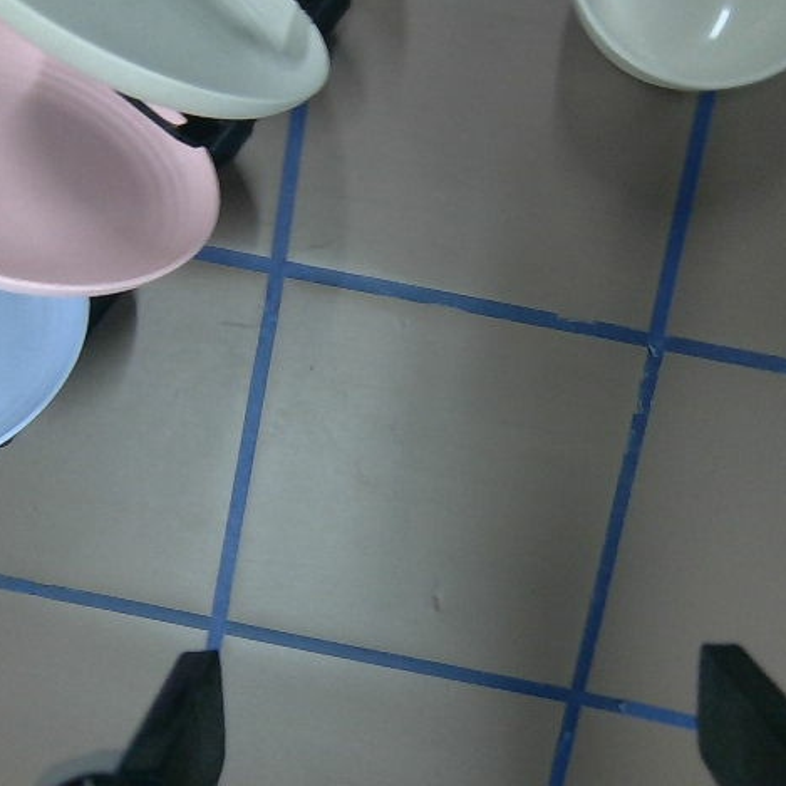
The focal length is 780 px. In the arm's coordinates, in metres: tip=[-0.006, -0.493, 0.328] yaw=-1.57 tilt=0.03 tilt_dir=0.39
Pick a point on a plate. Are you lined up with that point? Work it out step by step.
Plate: at (12, 173)
Spot straight below the gripper: (425, 434)
Gap right in the image ≈ -0.214 m
Gap up in the image ≈ 0.152 m
Image right, in the arm's axes = (cos(yaw), sin(yaw)) = (cos(-1.57), sin(-1.57)) = (0.001, -1.000)
Image up, in the arm's axes = (-sin(yaw), cos(yaw)) = (1.000, 0.001)
Move = gap right · image right + gap up · image up = -0.214 · (0.001, -1.000) + 0.152 · (1.000, 0.001) = (0.152, 0.214) m
New position = tip + move = (-0.006, -0.493) + (0.152, 0.214) = (0.146, -0.279) m
Distance to move = √(0.152² + 0.214²) = 0.262 m
Lined up (within 0.02 m)? 0.262 ≥ 0.02, so no
